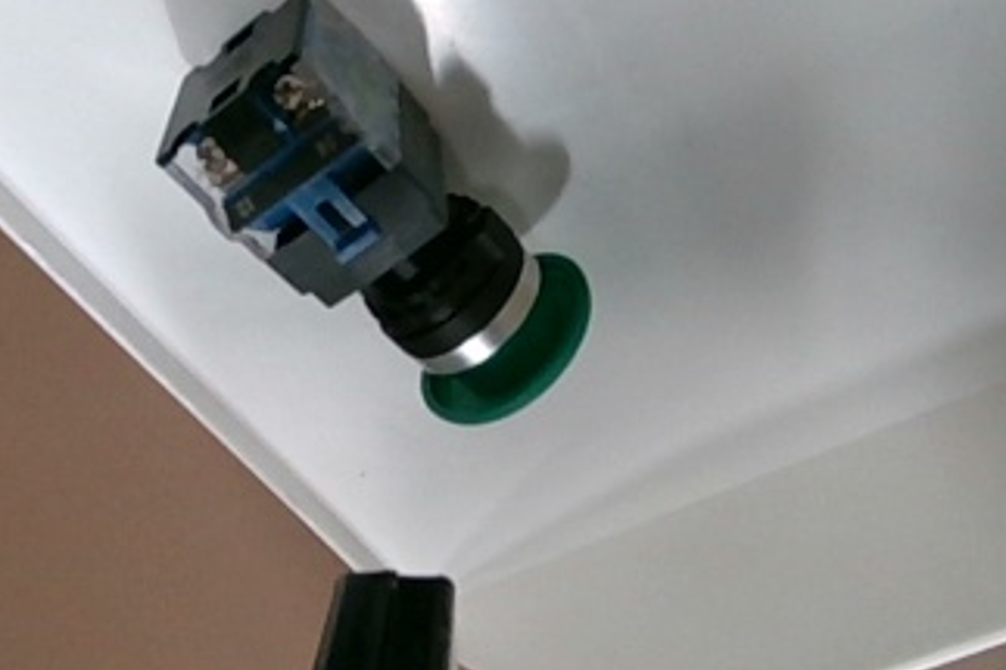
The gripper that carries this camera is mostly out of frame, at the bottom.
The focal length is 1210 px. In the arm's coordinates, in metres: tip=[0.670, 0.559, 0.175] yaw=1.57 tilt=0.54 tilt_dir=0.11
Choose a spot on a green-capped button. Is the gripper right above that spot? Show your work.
Green-capped button: pixel (372, 222)
Going straight down, the gripper lands at: (380, 329)
Offset right in the image ≈ 0.000 m
Offset up in the image ≈ 0.026 m
Image right, in the arm's axes = (cos(yaw), sin(yaw)) = (cos(1.57), sin(1.57)) = (0.001, 1.000)
Image up, in the arm's axes = (-sin(yaw), cos(yaw)) = (-1.000, 0.001)
Move = offset right * image right + offset up * image up = 0.000 * (0.001, 1.000) + 0.026 * (-1.000, 0.001) = (-0.026, 0.000) m
Target = tip + move = (0.670, 0.559) + (-0.026, 0.000) = (0.644, 0.559) m
Distance to move = sqrt((-0.026)^2 + 0.000^2) = 0.026 m
Lined up (within 0.02 m)? 0.026 >= 0.02, so no
